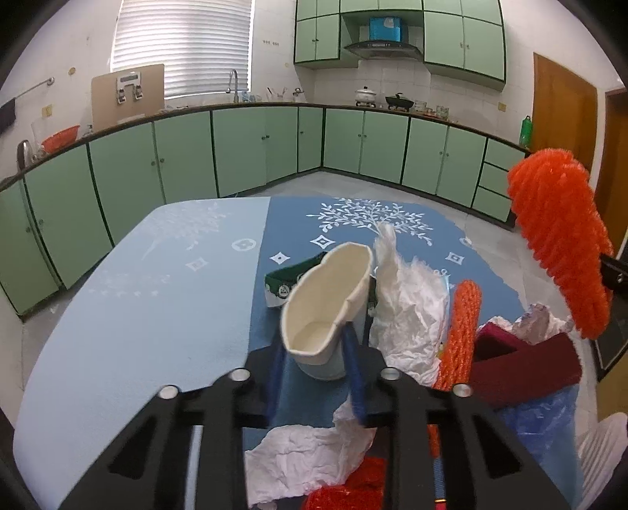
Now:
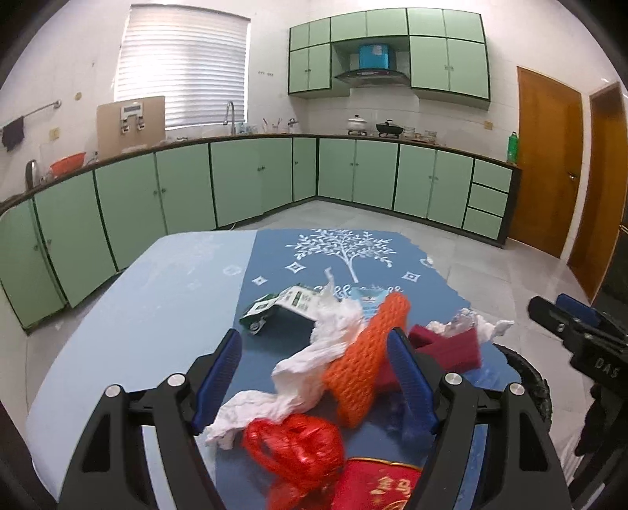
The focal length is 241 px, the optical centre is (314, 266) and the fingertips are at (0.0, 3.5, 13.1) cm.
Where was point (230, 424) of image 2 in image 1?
[275, 485]
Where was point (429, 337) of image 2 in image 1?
[508, 340]
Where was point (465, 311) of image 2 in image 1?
[540, 305]
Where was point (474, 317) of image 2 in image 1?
[547, 312]
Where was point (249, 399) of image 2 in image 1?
[295, 445]
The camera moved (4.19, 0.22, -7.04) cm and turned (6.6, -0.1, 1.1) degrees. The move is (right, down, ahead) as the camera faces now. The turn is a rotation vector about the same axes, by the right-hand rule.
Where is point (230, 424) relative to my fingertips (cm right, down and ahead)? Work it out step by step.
In image 1: (275, 485)
Lens distortion: too large to triangulate
Depth by eye ≈ 13.6 cm
Right of the camera ≈ -5.9 cm
Down from the camera ≈ 11.1 cm
From the fingertips = (right, down, depth) - fingertips = (-5.9, 11.1, 13.6) - (0.0, 3.5, 13.1) = (-5.9, 7.6, 0.5) cm
If I closed now, would that point be between the fingertips? no
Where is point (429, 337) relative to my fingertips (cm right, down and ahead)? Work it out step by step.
In image 1: (508, 340)
Lens distortion: too large to triangulate
Depth by eye ≈ 19.8 cm
Right of the camera ≈ 10.7 cm
Down from the camera ≈ 6.5 cm
From the fingertips = (right, down, depth) - fingertips = (10.7, 6.5, 19.8) - (0.0, 3.5, 13.1) = (10.7, 3.0, 6.7) cm
If I closed now, would that point be between the fingertips? no
